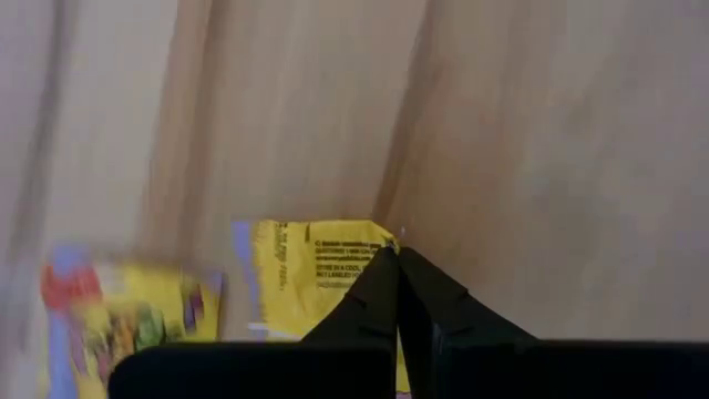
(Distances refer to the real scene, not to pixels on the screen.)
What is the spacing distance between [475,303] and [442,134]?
6.8cm

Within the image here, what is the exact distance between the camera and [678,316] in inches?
4.62

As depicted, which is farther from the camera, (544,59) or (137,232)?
(137,232)

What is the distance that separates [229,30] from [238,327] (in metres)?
0.113

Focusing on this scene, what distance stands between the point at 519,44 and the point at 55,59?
0.175 m

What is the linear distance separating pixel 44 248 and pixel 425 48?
174 mm

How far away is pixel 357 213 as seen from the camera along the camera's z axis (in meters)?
0.130

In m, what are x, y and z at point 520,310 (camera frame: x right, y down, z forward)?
(0.057, 0.038, 0.125)

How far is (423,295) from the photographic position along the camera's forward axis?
0.074 metres

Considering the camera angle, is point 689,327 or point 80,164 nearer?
point 689,327

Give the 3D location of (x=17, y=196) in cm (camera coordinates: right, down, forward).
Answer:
(-14.3, -0.3, 15.0)

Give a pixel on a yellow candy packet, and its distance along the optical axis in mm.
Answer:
(316, 272), 130 mm

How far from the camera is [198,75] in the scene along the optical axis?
0.134m

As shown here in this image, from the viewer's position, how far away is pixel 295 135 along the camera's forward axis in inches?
5.14

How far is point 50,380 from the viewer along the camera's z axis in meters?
0.150

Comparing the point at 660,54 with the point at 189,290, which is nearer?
the point at 660,54

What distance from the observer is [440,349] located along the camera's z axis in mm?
62

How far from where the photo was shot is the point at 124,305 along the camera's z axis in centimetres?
14.0
